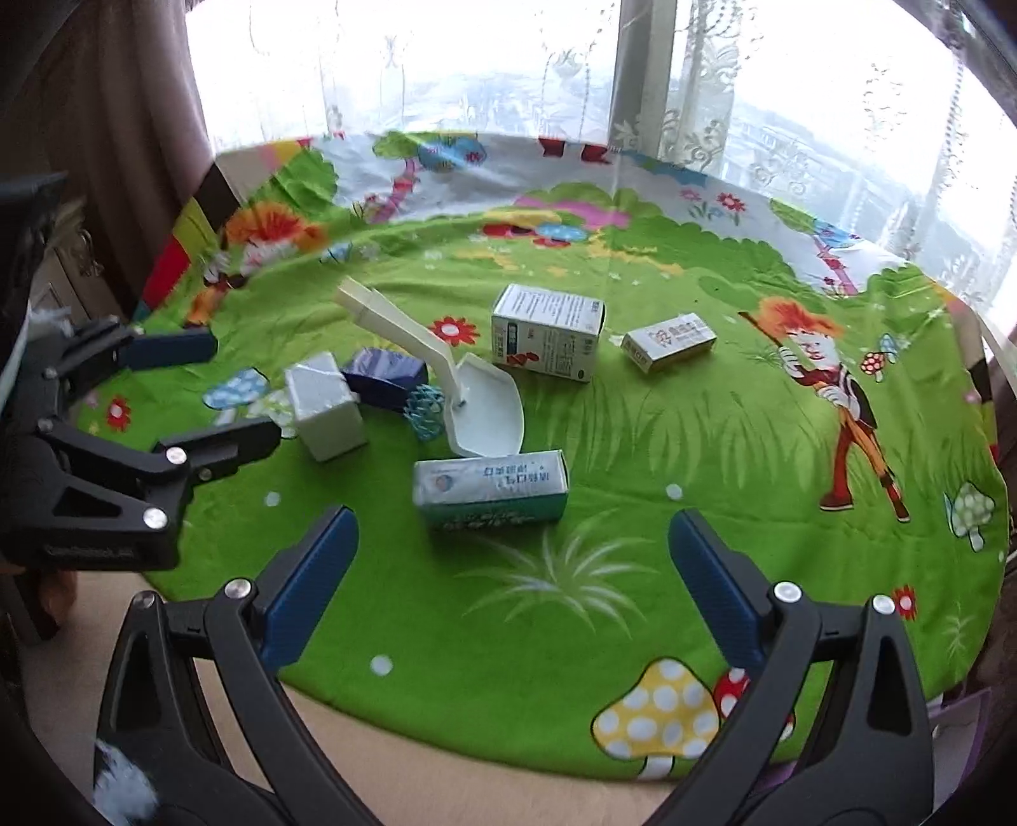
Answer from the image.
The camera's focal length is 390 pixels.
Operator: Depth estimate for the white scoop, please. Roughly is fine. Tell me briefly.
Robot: Depth: 19 cm.
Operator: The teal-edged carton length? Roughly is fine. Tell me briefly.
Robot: 7 cm or so.
